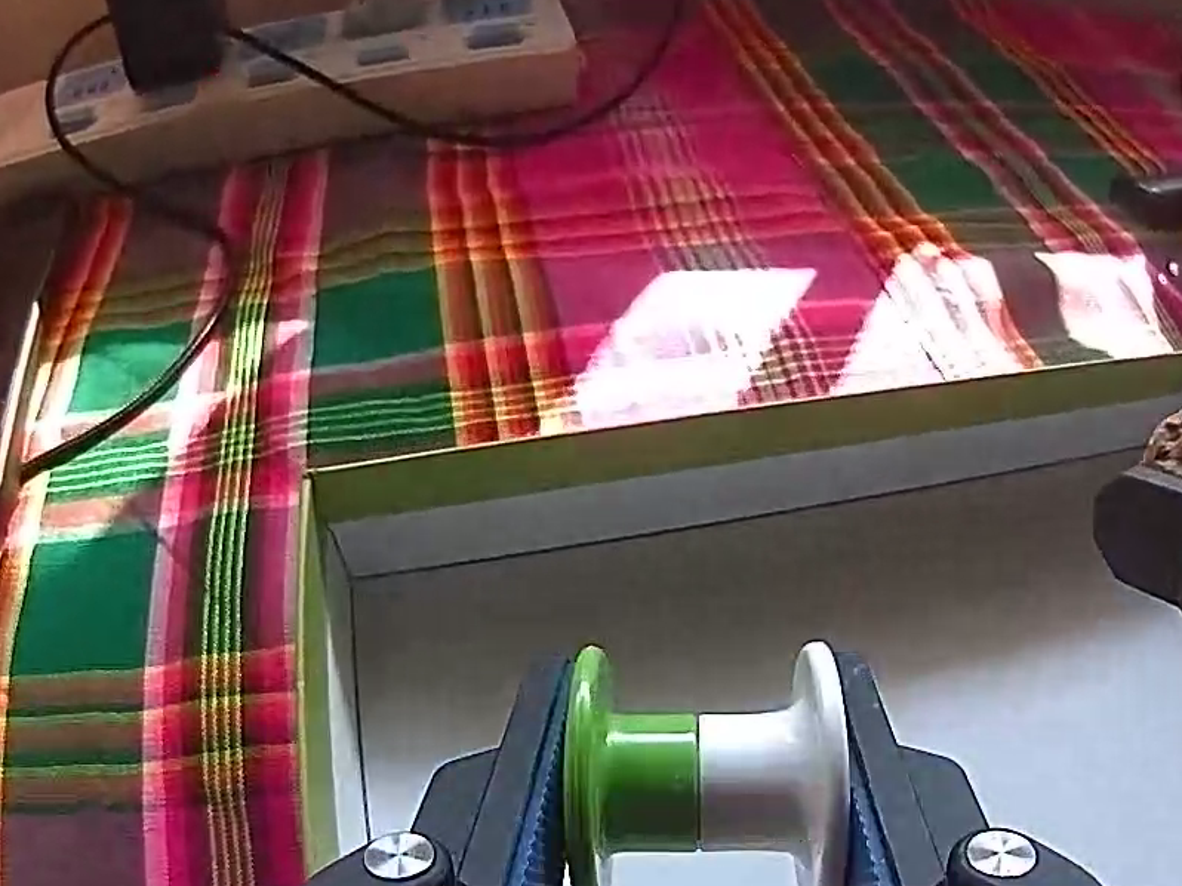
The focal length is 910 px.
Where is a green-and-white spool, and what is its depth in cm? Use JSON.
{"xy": [648, 783], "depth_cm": 9.8}
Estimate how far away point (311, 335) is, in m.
0.23
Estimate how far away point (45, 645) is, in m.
0.16
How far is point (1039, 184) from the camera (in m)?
0.31
